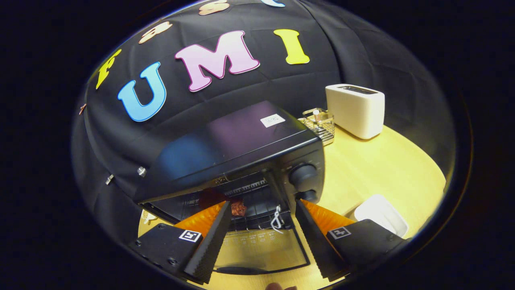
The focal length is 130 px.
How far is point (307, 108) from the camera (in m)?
0.68
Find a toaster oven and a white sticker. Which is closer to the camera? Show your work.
Toaster oven: at (241, 157), depth ≈ 13.3 cm
White sticker: at (272, 120), depth ≈ 18.5 cm
Compare the depths: 13.3 < 18.5
Closer: toaster oven
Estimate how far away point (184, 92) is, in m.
0.48
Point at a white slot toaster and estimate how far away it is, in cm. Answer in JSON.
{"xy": [356, 109], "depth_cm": 30.1}
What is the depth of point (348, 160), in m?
0.30
